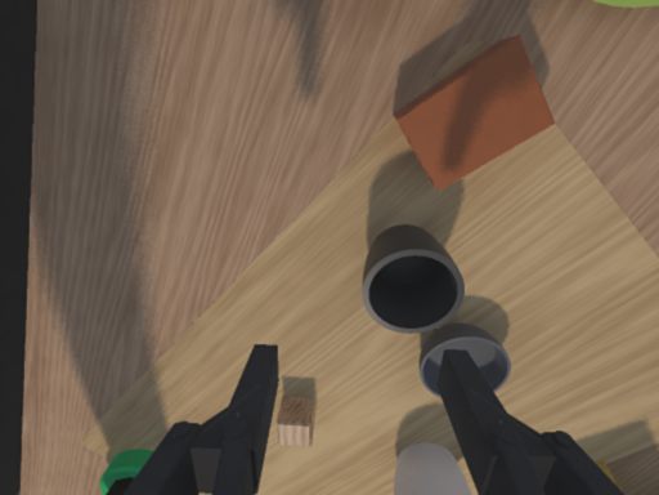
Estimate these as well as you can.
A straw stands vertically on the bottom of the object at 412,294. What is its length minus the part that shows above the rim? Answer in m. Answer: 0.040
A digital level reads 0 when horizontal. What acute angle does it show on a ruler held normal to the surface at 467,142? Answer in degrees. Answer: 90
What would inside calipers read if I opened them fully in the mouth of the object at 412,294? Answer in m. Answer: 0.047
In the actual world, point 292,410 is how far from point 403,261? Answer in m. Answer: 0.153
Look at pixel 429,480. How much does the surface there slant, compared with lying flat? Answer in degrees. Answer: 86
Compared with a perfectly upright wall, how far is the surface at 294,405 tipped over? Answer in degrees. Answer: 0
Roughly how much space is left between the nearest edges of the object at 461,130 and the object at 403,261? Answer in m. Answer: 0.026
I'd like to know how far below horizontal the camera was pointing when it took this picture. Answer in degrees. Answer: 63
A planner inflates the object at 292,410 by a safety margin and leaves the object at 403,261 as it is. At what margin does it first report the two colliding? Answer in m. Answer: 0.121
